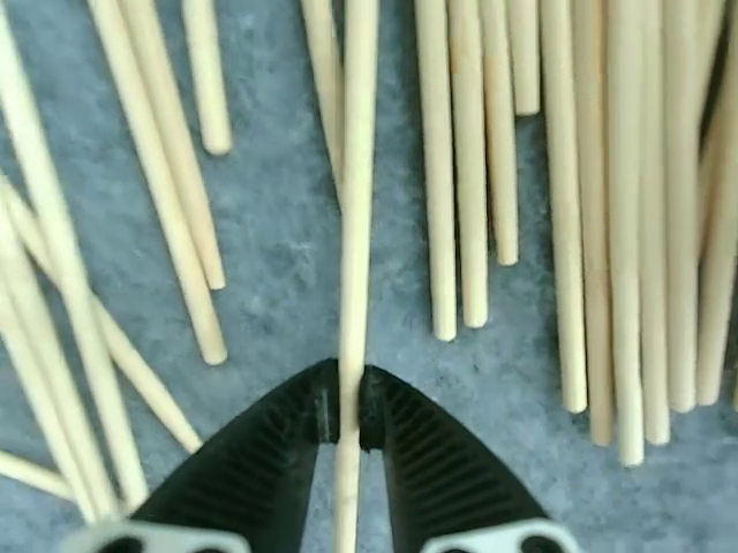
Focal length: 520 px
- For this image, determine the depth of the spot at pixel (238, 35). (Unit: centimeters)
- 10.4 cm
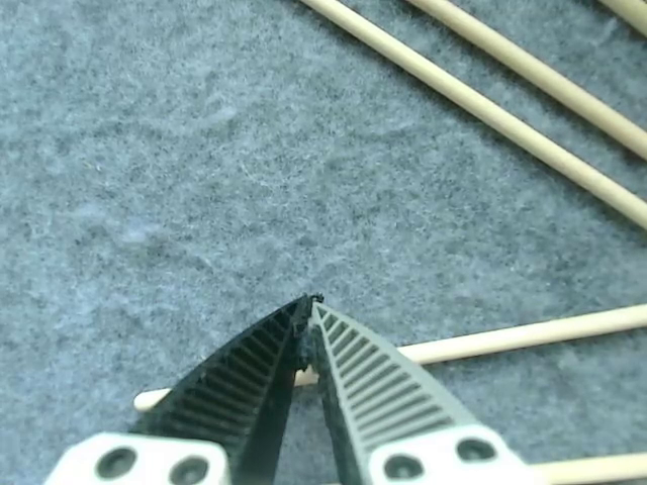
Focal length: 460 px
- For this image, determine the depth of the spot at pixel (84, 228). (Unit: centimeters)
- 14.2 cm
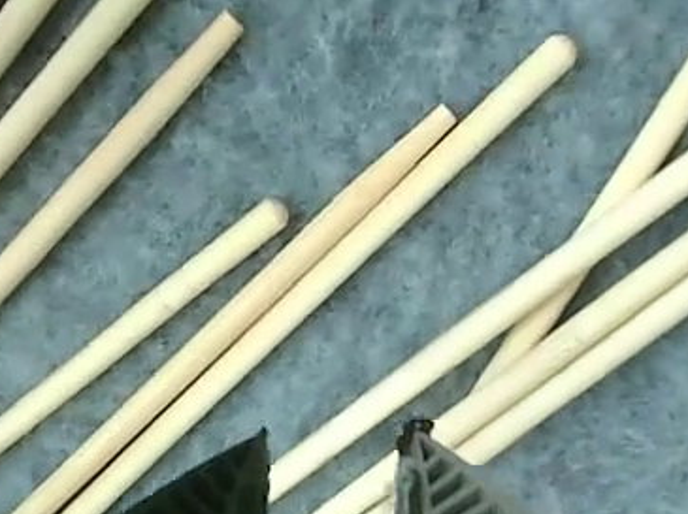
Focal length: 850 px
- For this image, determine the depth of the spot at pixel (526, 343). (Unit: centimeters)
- 15.0 cm
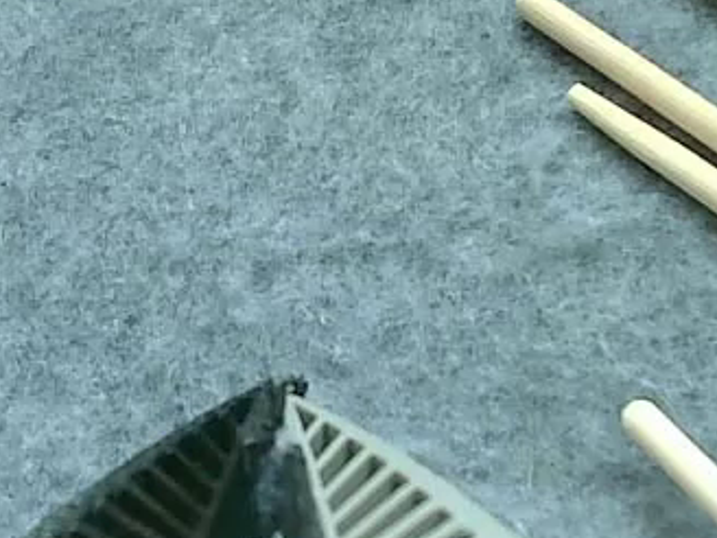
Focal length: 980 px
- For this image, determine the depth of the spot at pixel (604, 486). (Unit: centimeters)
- 14.8 cm
